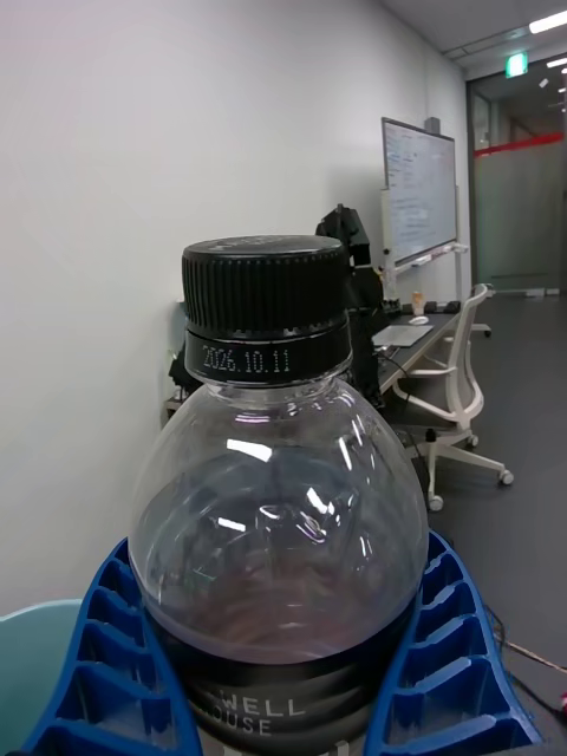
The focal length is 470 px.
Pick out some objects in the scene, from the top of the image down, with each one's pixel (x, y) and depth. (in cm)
- green exit sign: [516, 65], 533.2 cm
- whiteboard: [419, 165], 333.0 cm
- white computer mouse: [421, 320], 243.1 cm
- desk: [442, 324], 233.8 cm
- laptop: [399, 336], 223.7 cm
- white office chair: [463, 397], 209.4 cm
- light teal bin: [34, 640], 34.8 cm

